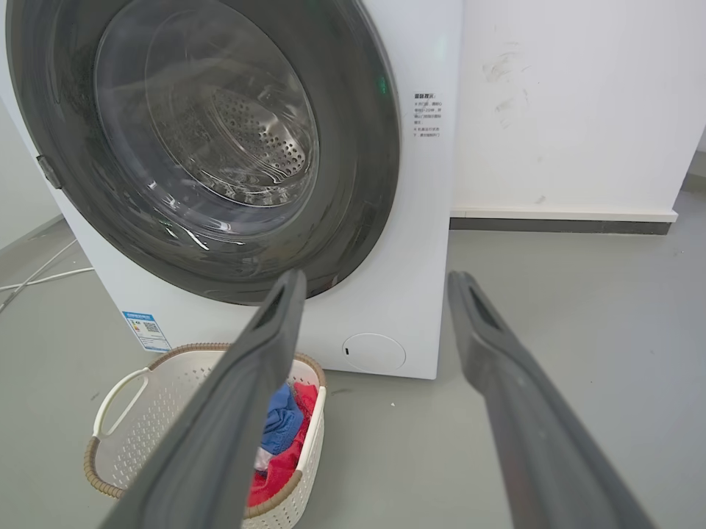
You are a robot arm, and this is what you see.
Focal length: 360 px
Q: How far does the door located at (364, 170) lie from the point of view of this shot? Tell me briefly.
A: The depth is 39.4 cm.
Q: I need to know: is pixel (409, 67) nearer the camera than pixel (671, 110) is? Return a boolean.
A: true
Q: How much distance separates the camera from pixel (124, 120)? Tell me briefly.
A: It's roughly 50.3 cm from the lens.
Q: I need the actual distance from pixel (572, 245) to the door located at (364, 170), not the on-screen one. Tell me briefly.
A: 86.8 cm
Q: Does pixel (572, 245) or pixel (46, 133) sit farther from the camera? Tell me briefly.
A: Farther: pixel (572, 245)
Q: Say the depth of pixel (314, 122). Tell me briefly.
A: Looks like 40.1 cm.
